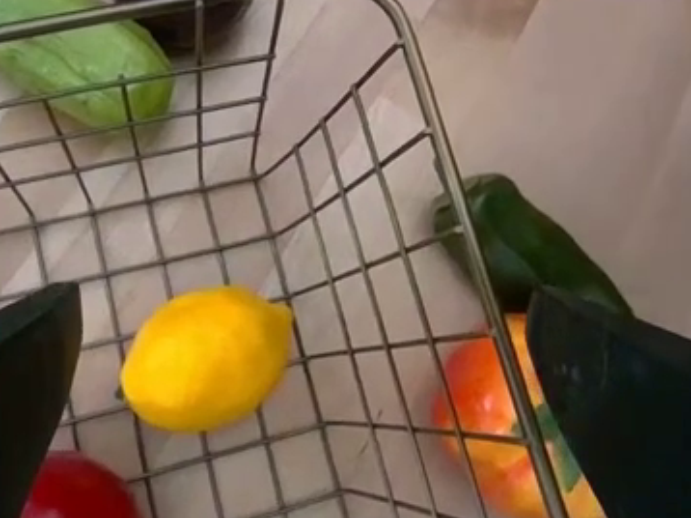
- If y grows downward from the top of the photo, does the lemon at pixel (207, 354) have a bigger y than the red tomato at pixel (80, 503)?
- No
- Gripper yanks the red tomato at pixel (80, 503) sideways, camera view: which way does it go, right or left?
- Right
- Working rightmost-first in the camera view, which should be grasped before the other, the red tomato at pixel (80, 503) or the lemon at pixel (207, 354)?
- The lemon
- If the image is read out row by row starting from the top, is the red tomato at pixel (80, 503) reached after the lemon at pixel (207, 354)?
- Yes
